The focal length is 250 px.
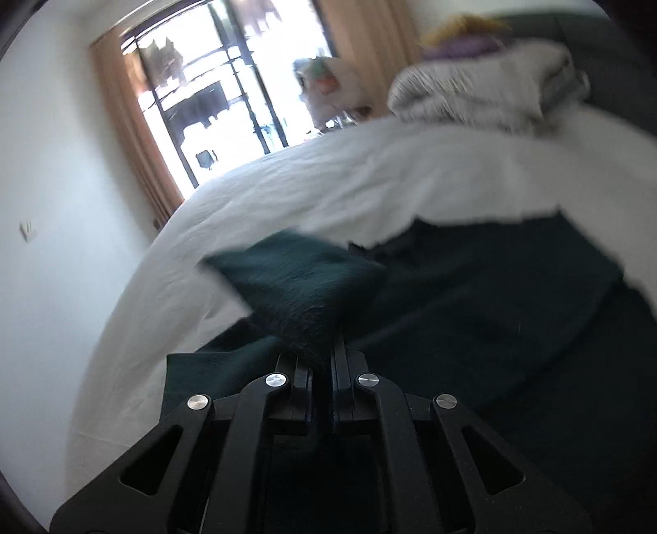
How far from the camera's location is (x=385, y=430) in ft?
0.180

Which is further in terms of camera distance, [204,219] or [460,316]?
[204,219]

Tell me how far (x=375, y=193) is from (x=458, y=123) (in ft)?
2.376

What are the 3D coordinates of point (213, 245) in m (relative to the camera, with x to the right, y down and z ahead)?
(-0.199, -0.033, 0.432)

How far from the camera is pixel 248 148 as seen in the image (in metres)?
2.190

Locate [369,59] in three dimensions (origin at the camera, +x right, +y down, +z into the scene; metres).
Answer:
(0.402, -1.752, 1.625)

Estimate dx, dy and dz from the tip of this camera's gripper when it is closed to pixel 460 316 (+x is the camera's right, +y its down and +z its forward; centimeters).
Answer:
(12.4, 1.2, 6.9)

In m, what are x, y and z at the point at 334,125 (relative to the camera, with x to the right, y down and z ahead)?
(0.097, -1.131, 1.862)

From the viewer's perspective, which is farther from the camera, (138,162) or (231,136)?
(231,136)

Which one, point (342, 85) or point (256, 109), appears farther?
point (256, 109)

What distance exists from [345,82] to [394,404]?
83.28 inches

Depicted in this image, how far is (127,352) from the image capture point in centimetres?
26.0

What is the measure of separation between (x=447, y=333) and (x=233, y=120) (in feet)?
8.226

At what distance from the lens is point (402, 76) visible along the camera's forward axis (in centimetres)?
93.4

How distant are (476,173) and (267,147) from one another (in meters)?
2.093

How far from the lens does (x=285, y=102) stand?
1982 mm

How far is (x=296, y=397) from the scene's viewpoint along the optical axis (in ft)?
0.247

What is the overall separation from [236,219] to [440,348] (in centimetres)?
45.3

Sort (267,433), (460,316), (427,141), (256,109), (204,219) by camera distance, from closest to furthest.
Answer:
(267,433) → (460,316) → (204,219) → (427,141) → (256,109)

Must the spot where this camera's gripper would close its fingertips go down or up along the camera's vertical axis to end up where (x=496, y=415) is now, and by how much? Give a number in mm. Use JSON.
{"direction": "down", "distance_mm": 78}

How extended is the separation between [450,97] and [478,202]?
74.4 cm

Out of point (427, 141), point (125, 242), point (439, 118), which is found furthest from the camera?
point (125, 242)

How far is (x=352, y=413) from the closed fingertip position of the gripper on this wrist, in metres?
0.065

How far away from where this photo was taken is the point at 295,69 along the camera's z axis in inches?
64.15

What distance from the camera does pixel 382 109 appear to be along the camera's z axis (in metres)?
1.827

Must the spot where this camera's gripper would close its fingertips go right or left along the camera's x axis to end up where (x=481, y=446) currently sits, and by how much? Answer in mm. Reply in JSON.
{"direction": "right", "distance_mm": 45}

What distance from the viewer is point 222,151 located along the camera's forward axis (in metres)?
2.179
